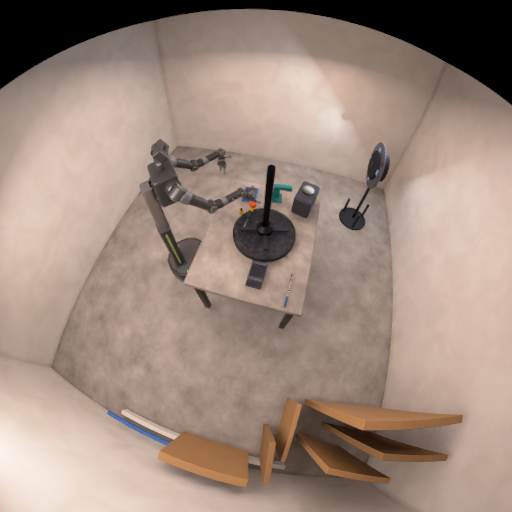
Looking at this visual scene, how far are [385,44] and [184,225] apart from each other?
147.33 inches

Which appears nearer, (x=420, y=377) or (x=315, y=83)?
(x=420, y=377)

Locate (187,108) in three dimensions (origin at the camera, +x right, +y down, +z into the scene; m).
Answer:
(-1.200, -2.583, 3.274)

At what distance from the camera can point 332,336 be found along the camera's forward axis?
93.96 inches

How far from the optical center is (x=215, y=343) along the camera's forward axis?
2.320 m

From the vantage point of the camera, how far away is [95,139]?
6.853 feet

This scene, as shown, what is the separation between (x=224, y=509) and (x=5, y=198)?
3.106m

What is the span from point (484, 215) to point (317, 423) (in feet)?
8.403

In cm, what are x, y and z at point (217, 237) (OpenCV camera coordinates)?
(-34.9, -16.8, 203.5)

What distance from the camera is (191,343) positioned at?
2304 mm

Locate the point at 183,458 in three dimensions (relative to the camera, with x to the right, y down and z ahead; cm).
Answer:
(-55.2, 154.1, 117.8)

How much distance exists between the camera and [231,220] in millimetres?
2134

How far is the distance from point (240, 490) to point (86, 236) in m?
3.328

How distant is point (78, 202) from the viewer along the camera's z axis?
2170 mm

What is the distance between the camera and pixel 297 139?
11.103 ft

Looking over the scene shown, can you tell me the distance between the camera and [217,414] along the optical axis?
193.4cm

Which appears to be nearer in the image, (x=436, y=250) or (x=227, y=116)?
(x=436, y=250)

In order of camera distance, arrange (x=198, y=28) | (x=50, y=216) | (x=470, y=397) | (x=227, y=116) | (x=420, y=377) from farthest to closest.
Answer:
(x=227, y=116) > (x=198, y=28) > (x=50, y=216) > (x=420, y=377) > (x=470, y=397)

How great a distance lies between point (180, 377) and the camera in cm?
210.8

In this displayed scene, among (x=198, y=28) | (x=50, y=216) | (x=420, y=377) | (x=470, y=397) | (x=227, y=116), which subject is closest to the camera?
(x=470, y=397)

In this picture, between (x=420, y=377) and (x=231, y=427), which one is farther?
(x=231, y=427)

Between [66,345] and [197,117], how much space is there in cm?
414.2

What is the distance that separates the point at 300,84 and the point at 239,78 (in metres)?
0.908
